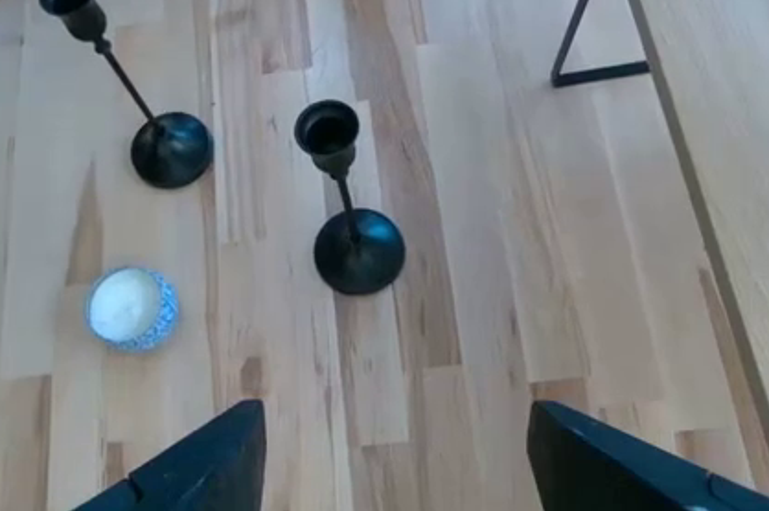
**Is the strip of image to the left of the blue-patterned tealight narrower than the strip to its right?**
Yes.

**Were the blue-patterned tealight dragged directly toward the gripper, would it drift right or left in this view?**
Right.

